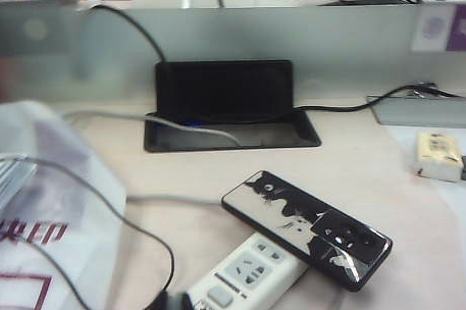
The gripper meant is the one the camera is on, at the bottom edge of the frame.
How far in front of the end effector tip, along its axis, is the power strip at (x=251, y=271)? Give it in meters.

It's 0.248 m.

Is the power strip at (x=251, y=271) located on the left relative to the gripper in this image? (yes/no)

No

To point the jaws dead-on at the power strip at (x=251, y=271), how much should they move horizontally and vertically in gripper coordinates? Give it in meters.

It's 0.038 m right and 0.264 m down in the gripper's frame.

